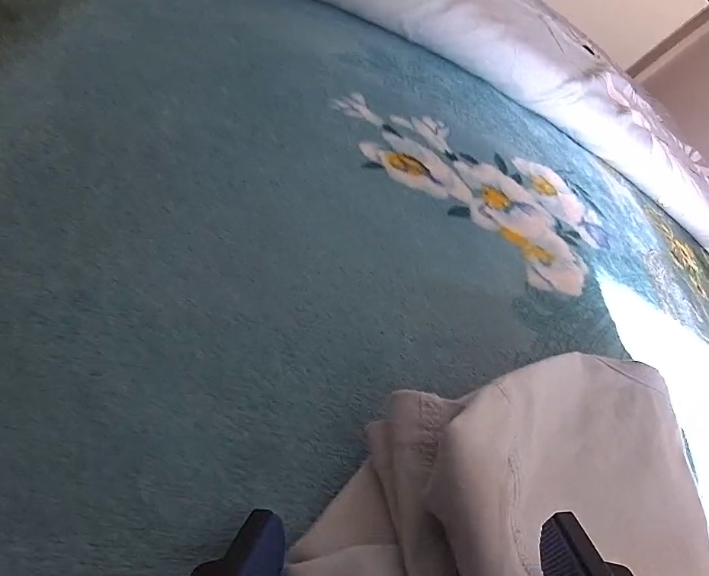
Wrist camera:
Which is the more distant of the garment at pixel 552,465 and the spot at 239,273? The spot at 239,273
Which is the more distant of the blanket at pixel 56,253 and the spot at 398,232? The spot at 398,232
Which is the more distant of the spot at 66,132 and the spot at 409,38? The spot at 409,38
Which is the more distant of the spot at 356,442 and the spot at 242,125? The spot at 242,125
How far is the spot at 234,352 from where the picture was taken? 140 mm
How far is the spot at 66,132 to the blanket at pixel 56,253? 63 mm
